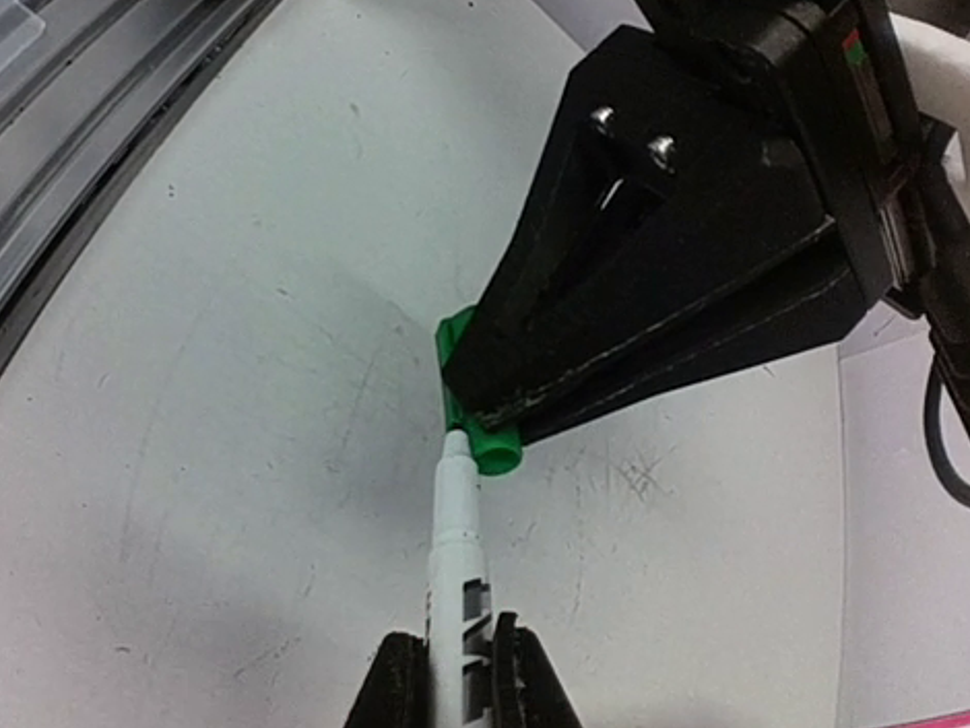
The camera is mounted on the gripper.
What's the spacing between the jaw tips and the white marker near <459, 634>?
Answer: About 7 mm.
